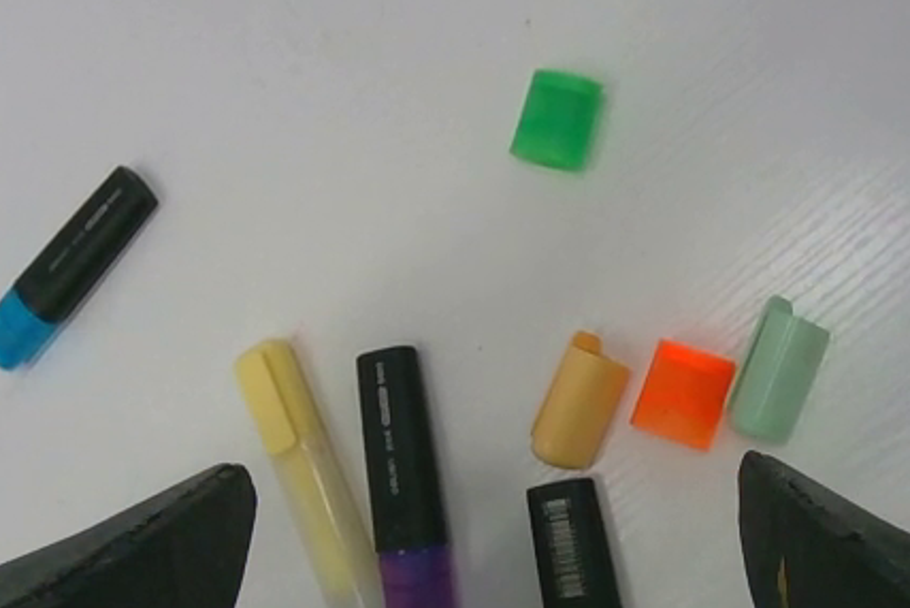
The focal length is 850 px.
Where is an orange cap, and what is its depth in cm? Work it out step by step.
Pixel: (685, 387)
Opposite edges: (669, 439), (698, 350)
Size in pixels = √((698 - 669)² + (439 - 350)²) = 94 px
Physical size ≈ 3.0 cm
Depth = focal length × physical size / size in pixels = 850 × 3.0 / 94 = 27.1 cm
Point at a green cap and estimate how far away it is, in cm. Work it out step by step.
Pixel: (553, 137)
Opposite edges: (546, 166), (569, 75)
Size in pixels = √((569 - 546)² + (166 - 75)²) = 94 px
Physical size ≈ 3.2 cm
Depth = focal length × physical size / size in pixels = 850 × 3.2 / 94 = 28.9 cm
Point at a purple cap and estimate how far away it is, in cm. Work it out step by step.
Pixel: (416, 579)
Opposite edges: (384, 599), (451, 590)
Size in pixels = √((451 - 384)² + (599 - 590)²) = 68 px
Physical size ≈ 2.5 cm
Depth = focal length × physical size / size in pixels = 850 × 2.5 / 68 = 31.2 cm
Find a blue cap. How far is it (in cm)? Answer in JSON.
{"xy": [13, 336], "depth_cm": 36.3}
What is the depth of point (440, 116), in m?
0.318
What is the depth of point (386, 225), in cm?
32.2
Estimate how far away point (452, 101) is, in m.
0.316
